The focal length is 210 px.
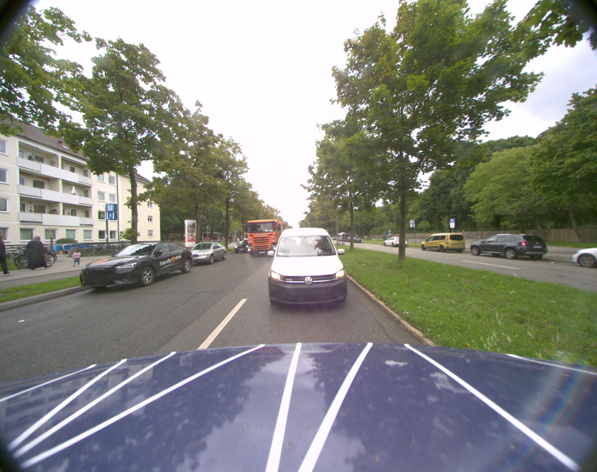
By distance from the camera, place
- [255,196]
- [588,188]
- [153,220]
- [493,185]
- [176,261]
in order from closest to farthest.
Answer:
[176,261] → [588,188] → [255,196] → [493,185] → [153,220]

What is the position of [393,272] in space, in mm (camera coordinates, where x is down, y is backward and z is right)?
(1270, -7832, 3489)

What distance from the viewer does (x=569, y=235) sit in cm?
2659

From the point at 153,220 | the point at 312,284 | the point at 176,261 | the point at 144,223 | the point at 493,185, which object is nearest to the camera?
the point at 312,284

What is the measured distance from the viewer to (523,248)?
13092 mm

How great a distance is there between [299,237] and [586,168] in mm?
18685

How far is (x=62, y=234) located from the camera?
26.2 m

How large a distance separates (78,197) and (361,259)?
37.5 meters

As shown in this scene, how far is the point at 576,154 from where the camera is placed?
13531 mm

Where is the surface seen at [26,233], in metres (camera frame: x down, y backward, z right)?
(-0.54, -23.10, -30.09)

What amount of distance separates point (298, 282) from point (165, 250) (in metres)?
7.17

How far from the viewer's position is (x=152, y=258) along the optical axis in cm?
784

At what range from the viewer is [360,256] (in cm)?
1339

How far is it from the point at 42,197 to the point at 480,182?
57230 mm

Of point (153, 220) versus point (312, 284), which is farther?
point (153, 220)

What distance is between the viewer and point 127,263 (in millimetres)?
7053

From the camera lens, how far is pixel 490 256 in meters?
16.3

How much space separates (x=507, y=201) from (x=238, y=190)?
114 feet

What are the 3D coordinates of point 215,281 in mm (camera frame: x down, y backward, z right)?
(1712, -8359, -3336)

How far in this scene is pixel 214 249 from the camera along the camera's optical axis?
45.4 feet

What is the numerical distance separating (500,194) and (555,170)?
15655 millimetres

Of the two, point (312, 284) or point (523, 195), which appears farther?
point (523, 195)

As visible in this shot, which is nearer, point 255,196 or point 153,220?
point 255,196
